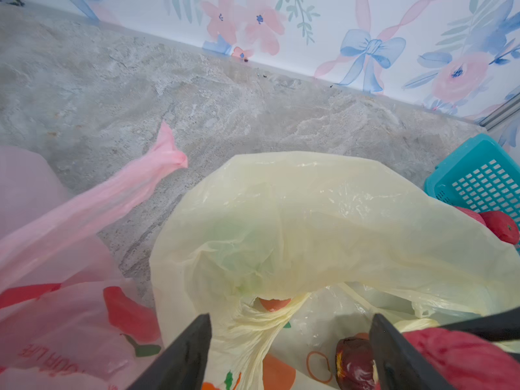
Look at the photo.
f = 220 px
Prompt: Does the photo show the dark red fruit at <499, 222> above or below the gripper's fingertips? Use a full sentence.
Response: The dark red fruit at <499, 222> appears above the gripper's fingertips in the photo.

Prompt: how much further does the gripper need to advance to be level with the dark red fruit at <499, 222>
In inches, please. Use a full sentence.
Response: Counting only the direction the gripper points, the dark red fruit at <499, 222> is ahead of the jaw tips by 9.4in.

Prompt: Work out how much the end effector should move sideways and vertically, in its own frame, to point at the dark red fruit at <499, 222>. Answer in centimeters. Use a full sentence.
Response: To line the gripper up with the dark red fruit at <499, 222> in its own frame, it should move 33.9cm right and 10.6cm down.

